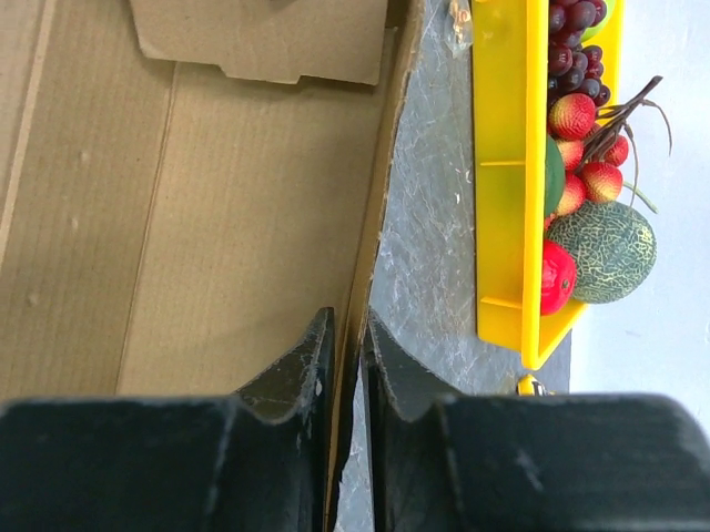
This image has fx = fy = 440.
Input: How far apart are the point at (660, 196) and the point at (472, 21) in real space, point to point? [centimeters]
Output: 42.6 cm
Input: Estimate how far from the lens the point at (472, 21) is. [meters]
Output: 0.339 m
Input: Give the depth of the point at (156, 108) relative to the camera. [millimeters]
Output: 162 mm
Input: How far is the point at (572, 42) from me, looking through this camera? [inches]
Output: 14.1 in
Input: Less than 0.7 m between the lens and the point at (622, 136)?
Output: Yes
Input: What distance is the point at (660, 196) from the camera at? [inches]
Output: 23.3 in
